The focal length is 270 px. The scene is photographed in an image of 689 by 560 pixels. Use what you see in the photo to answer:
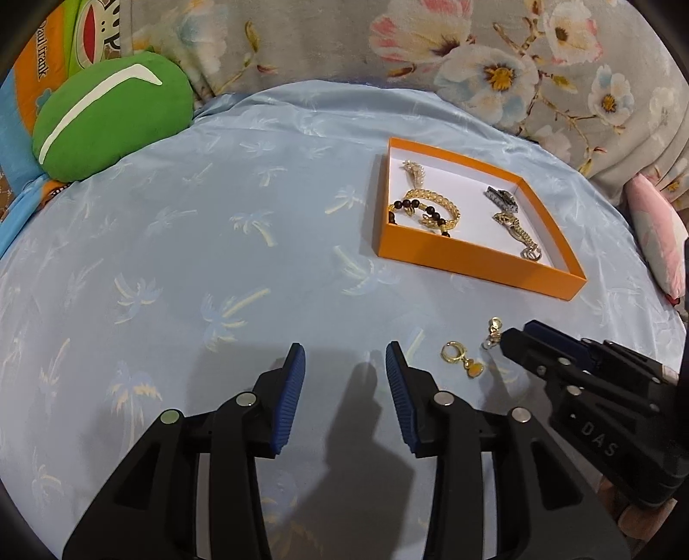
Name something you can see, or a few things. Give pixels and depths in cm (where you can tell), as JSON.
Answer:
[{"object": "green cushion", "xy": [112, 112]}, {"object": "pink pillow", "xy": [659, 233]}, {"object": "orange box", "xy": [474, 259], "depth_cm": 18.2}, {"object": "hoop earring", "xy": [459, 356]}]

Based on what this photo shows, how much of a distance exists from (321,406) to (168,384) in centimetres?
8.5

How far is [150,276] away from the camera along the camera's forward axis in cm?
15.7

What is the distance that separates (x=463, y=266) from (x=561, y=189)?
1.241ft

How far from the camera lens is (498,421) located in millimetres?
68

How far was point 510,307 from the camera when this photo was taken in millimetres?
179

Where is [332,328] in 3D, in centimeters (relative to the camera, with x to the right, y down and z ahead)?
(-0.7, 2.8, 15.2)

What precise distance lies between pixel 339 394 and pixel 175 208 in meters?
0.225

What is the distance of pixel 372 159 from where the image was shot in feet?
1.058

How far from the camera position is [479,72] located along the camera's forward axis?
337 millimetres

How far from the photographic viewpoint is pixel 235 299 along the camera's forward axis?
15.6 cm

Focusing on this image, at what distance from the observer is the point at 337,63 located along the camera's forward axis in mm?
375

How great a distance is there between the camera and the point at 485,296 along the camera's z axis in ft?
0.603

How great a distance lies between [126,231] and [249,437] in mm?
234

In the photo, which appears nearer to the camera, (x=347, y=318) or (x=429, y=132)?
(x=347, y=318)

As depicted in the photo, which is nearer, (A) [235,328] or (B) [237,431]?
(B) [237,431]

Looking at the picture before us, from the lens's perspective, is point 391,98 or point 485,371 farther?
point 391,98

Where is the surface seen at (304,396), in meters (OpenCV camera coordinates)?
(-0.020, 0.058, 0.123)
